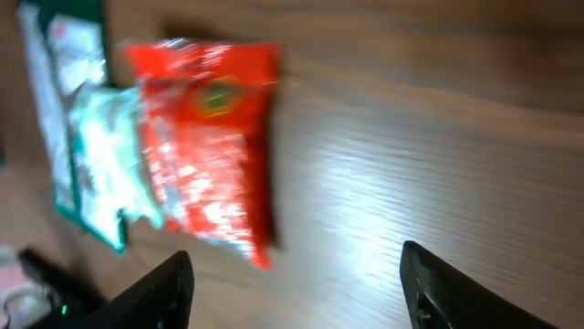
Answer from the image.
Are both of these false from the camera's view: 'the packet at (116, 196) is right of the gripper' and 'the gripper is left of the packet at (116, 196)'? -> yes
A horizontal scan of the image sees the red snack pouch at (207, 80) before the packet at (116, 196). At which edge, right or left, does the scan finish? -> left
